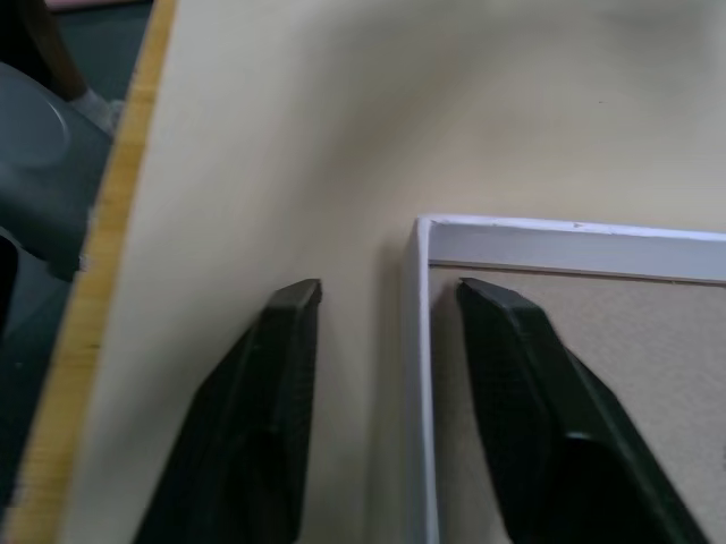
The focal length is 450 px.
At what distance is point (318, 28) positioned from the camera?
15.2 cm

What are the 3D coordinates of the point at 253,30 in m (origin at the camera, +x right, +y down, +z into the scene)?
(-0.034, -0.080, 0.148)

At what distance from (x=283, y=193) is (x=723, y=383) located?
4.70 inches

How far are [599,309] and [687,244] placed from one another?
24 millimetres

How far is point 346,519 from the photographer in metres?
0.087

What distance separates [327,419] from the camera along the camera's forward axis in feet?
0.311

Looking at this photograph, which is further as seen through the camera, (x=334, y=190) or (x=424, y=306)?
(x=334, y=190)

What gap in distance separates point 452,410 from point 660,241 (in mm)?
62

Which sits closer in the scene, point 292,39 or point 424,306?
point 424,306

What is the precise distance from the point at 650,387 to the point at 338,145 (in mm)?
102

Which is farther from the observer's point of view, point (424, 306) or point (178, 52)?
point (178, 52)

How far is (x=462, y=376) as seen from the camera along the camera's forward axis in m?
0.099

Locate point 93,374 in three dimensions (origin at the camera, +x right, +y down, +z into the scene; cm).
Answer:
(-5.5, 2.1, 9.2)

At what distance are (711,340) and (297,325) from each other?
0.350 feet

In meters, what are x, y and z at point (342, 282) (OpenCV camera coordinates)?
(-0.003, 0.003, 0.110)

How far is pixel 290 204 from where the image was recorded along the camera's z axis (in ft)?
0.394

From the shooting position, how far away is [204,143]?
12.6 centimetres

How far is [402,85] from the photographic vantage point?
0.143 m

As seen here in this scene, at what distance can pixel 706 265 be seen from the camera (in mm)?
111

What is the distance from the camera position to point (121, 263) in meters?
0.107

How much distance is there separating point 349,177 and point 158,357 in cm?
6.8
